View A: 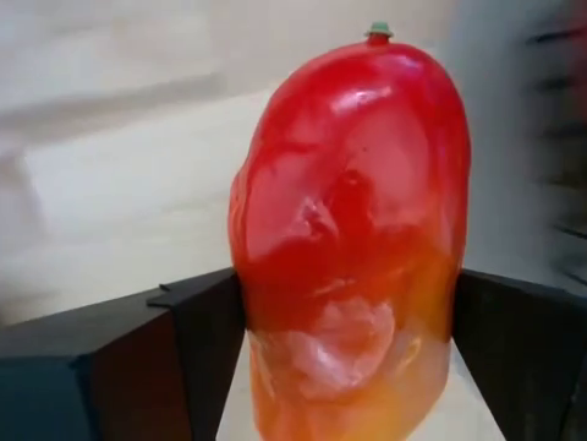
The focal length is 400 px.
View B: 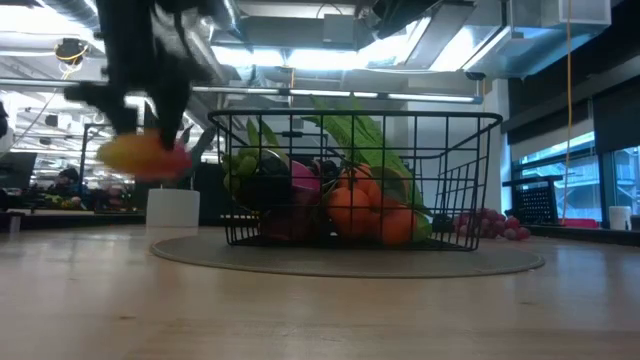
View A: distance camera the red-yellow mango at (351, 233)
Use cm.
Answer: Approx. 8.1 cm.
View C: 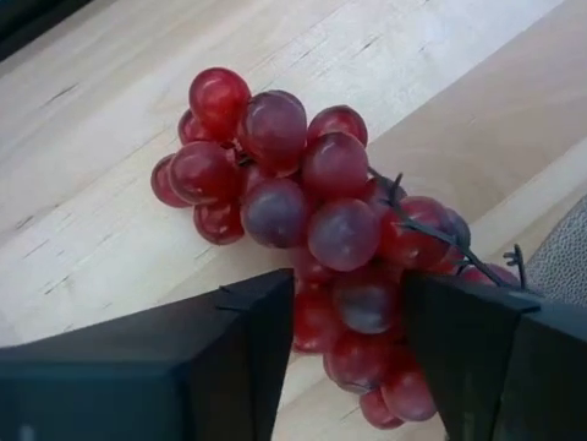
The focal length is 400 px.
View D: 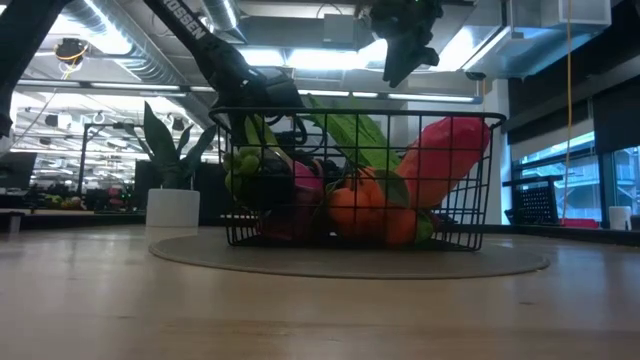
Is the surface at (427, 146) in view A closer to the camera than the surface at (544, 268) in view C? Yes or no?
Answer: Yes.
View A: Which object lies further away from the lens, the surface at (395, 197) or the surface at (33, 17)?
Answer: The surface at (33, 17).
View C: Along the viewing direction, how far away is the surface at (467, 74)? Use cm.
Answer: Approx. 14.7 cm.
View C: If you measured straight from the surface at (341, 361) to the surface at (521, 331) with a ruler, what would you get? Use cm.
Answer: Approx. 6.0 cm.
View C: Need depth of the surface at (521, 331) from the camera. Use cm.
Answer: Approx. 5.6 cm.
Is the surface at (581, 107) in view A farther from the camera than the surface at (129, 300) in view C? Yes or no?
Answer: Yes.
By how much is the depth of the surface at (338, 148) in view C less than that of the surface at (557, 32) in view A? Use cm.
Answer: 11.0 cm.
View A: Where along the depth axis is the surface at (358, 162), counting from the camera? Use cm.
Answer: Approx. 8.0 cm.
